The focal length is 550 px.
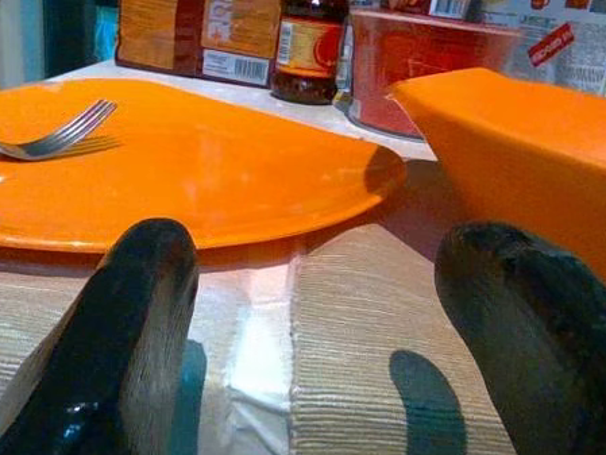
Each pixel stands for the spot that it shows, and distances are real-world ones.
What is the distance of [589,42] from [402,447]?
1.315 feet

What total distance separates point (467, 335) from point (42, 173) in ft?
0.610

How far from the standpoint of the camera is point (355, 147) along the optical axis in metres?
0.285

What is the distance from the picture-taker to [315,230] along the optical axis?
0.667 ft

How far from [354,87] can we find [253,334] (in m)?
0.316

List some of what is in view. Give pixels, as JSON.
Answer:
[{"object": "orange plate", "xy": [186, 173]}]

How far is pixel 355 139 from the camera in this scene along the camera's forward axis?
0.297 m

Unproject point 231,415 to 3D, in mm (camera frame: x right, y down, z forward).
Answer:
(-17, 44, 131)

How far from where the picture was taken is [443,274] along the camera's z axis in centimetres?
10.8

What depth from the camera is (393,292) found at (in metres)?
0.174

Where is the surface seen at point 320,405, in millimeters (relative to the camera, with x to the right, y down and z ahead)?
(4, 41, 130)

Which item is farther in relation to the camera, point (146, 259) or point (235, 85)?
point (235, 85)

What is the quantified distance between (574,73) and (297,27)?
225 mm

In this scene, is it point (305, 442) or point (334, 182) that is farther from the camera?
point (334, 182)

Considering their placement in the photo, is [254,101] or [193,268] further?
[254,101]

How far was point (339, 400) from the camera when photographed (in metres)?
0.130

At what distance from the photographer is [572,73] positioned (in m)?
0.439

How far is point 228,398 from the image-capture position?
5.11 inches
